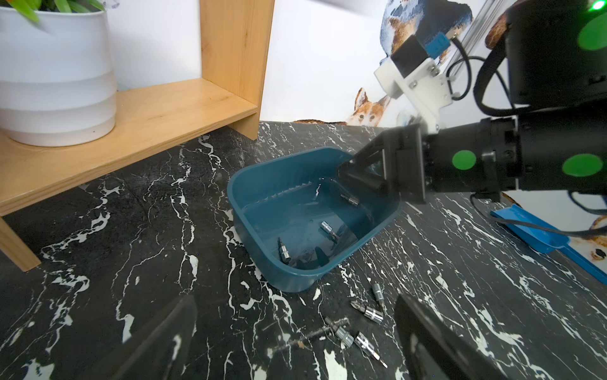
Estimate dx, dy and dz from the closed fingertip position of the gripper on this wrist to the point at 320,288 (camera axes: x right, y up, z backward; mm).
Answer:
(28, -68, -167)

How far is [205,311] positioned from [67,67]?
0.24 meters

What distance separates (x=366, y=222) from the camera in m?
0.36

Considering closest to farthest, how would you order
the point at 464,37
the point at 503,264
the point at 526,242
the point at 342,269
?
the point at 342,269 < the point at 503,264 < the point at 526,242 < the point at 464,37

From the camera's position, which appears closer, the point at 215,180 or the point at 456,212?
the point at 215,180

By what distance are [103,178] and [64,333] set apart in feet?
0.62

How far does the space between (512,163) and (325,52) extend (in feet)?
1.54

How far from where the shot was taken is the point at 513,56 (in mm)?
142

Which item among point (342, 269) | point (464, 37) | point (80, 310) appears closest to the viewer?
point (80, 310)

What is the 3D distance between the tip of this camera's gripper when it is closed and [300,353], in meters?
0.15

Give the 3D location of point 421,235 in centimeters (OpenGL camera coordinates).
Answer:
(22.2, -8.3, -37.7)

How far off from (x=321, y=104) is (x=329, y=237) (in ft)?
1.34

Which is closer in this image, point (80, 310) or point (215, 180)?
point (80, 310)

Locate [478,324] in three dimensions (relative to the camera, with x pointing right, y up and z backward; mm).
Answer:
(241, -172, -280)

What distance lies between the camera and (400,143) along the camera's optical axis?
0.21 meters

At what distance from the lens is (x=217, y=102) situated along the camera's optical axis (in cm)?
38.9

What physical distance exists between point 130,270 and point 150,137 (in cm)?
15.0

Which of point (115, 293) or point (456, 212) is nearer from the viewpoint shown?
point (115, 293)

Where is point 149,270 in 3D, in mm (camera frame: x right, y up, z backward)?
(-159, -86, -229)

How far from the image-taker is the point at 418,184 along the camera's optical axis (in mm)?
195

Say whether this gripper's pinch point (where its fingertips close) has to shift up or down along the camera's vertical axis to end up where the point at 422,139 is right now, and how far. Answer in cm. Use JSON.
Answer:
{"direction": "up", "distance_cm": 9.0}

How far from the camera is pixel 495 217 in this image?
470 mm

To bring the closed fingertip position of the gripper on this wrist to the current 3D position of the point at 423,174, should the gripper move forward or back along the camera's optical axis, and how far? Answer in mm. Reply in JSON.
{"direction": "forward", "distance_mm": 96}

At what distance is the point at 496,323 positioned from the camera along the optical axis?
288 mm

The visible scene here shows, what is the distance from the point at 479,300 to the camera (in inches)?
12.10

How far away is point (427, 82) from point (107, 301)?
0.37 metres

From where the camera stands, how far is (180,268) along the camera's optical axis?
23.9 cm
